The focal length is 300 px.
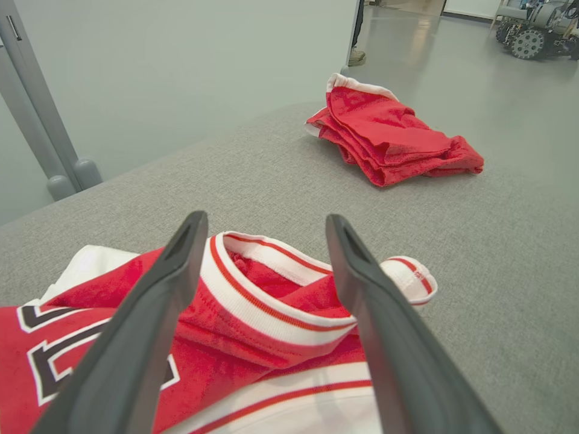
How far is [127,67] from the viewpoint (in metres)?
0.511

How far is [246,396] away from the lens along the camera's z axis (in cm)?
14.7

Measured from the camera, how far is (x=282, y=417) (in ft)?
0.482

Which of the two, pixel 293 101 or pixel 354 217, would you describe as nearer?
pixel 354 217

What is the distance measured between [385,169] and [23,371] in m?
0.307

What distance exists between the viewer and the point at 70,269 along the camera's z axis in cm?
18.7

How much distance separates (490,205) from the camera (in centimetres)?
32.4

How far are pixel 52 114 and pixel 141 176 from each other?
30.0 cm

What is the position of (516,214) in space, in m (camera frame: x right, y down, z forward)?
(0.228, -0.003, 0.319)

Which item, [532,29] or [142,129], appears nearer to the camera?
[142,129]

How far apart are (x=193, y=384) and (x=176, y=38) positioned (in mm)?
642

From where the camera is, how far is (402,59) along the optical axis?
7.263 ft

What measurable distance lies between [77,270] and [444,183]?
35.5 cm

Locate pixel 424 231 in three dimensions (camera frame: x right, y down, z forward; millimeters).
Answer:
(119, 12, 279)

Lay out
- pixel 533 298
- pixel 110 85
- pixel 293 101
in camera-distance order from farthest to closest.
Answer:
1. pixel 293 101
2. pixel 110 85
3. pixel 533 298

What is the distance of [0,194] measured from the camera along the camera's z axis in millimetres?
433

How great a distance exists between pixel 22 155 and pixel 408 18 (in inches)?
155.29

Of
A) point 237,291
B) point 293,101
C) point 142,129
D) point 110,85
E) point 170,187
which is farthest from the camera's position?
point 293,101

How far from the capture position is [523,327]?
0.225 metres

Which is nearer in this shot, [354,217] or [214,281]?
[214,281]

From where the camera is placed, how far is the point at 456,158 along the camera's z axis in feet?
1.058

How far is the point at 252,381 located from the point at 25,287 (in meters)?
0.181

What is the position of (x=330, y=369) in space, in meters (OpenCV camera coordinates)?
(0.022, 0.083, 0.164)
